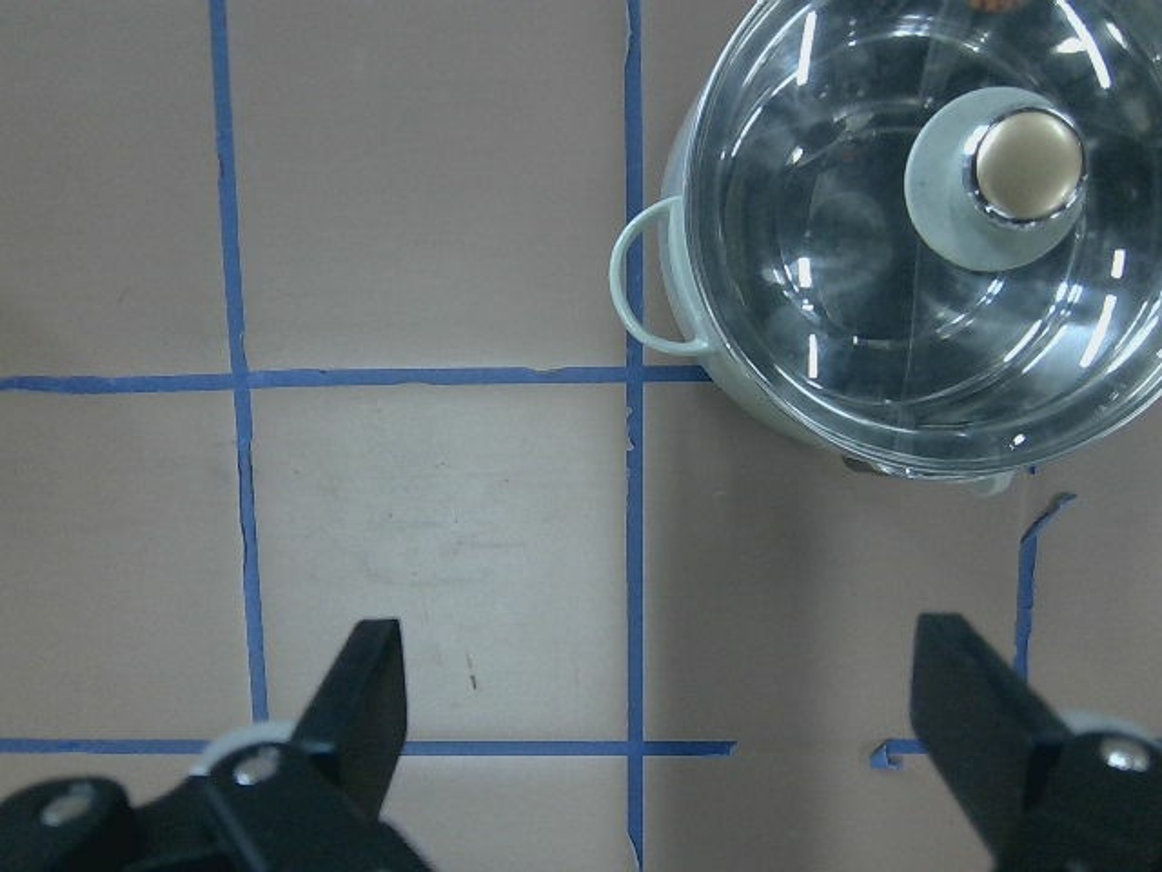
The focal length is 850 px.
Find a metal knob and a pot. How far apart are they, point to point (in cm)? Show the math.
Metal knob: pixel (1030, 155), depth: about 29.9 cm
Pot: pixel (954, 226), depth: about 32.1 cm
Difference in the image plane: about 2.7 cm
Depth difference = 32.1 - 29.9 = 2.2 cm
Distance = sqrt(difference in the image plane^2 + depth difference^2) = sqrt(2.7^2 + 2.2^2) = 3.5 cm
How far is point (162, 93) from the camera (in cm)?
49.4
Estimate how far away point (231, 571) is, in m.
0.529
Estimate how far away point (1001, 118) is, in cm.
30.2
